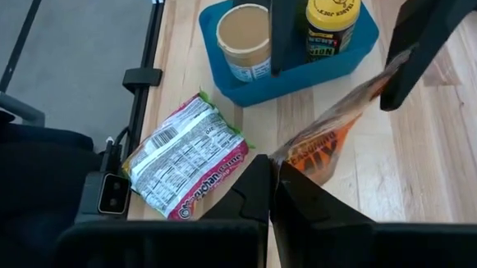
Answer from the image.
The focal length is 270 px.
Q1. To get the yellow-lidded jar out of the picture by the longest sideways route, do I slide it left or right?
A) left
B) right
A1. A

Q2. A person stands opposite the camera, facing it. Is 'reach left from the paper cup' the right advice for getting the yellow-lidded jar?
A) no
B) yes
A2. B

